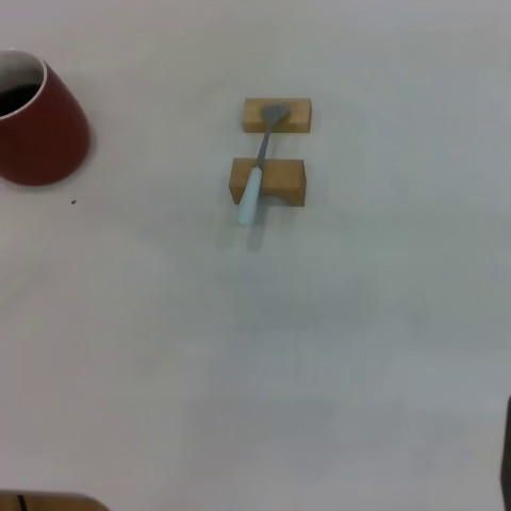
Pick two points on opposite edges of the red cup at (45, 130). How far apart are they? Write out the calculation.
Real span ≈ 10.5 cm
Edges: (45, 63), (45, 184)
Apparent span = 184 - 63 = 121 px
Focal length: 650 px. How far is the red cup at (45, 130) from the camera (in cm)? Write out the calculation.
Distance = focal length · real span / apparent span = 650 · 10.5 / 121 = 56.4 cm
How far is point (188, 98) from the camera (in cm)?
62.5
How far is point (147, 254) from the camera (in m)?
0.541
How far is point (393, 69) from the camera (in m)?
0.634
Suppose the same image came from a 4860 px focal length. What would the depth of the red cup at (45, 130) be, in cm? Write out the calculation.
Distance = focal length · real span / apparent span = 4860 · 10.5 / 121 = 421.7 cm
